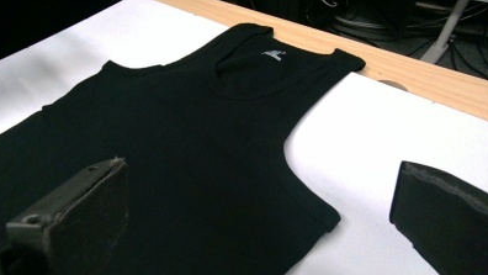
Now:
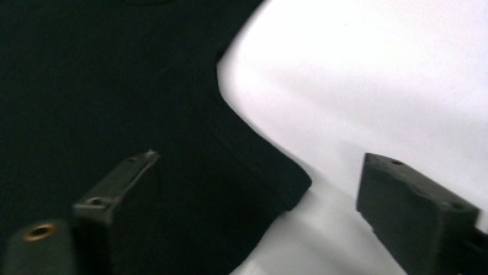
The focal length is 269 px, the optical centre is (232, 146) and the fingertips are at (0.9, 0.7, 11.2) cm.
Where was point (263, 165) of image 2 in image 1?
[314, 207]
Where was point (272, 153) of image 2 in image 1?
[320, 203]
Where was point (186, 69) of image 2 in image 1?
[264, 146]
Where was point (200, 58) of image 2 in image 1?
[272, 140]
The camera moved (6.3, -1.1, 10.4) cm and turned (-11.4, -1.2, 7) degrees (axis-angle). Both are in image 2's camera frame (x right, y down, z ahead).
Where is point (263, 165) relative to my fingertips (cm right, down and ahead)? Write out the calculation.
Match in image 1: (314, 207)
Lens distortion: small
Without the rotation = (314, 207) rotated by (11.4, 1.2, -7) degrees = (322, 142)
Parallax in x = 322 − 263 = 59 px
Pixels from centre = 322 − 232 = 90 px
Depth = (focal length × move right − pixels from centre × move ahead) / parallax = (269 × 6.3 − 90 × 10.4) / 59 = (1694.7 − 936) / 59 = 758.7 / 59 = 12.9 cm
Right of the camera = (x − centre x) × depth / focal length = (263 − 232) × 12.9 / 269 = 1.5 cm
Down from the camera = (y − centre y) × depth / focal length = (165 − 146) × 12.9 / 269 = 0.9 cm
From the fingertips = (right, down, depth) − fingertips = (1.5, 0.9, 12.9) − (0.9, 0.7, 11.2) = (0.6, 0.2, 1.7) cm
Between the fingers? maybe
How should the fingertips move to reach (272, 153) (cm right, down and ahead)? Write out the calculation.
Match in image 1: (320, 203)
Lens distortion: small
Without the rotation = (320, 203) rotated by (11.4, 1.2, -7) degrees = (328, 138)
Parallax in x = 328 − 272 = 56 px
Pixels from centre = 328 − 232 = 96 px
Depth = (focal length × move right − pixels from centre × move ahead) / parallax = (269 × 6.3 − 96 × 10.4) / 56 = (1694.7 − 998.4) / 56 = 696.3 / 56 = 12.4 cm
Right of the camera = (x − centre x) × depth / focal length = (272 − 232) × 12.4 / 269 = 1.8 cm
Down from the camera = (y − centre y) × depth / focal length = (153 − 146) × 12.4 / 269 = 0.3 cm
From the fingertips = (right, down, depth) − fingertips = (1.8, 0.3, 12.4) − (0.9, 0.7, 11.2) = (0.9, -0.4, 1.2) cm
Between the fingers? maybe
